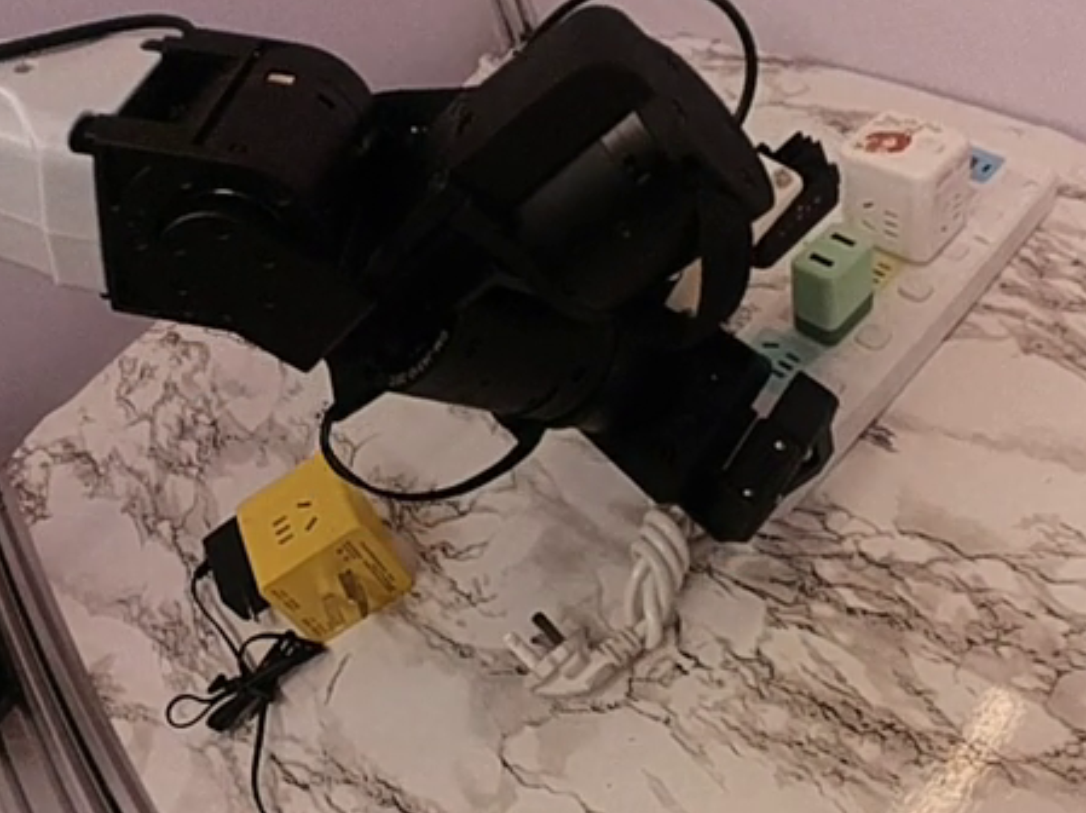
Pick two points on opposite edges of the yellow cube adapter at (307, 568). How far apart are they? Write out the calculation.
True size ≈ 8.0 cm
Edges: (259, 491), (345, 628)
Size in pixels = √((345 − 259)² + (628 − 491)²) = 162 px
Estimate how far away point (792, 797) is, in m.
0.304
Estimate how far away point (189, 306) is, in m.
0.203
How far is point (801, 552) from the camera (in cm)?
36.8
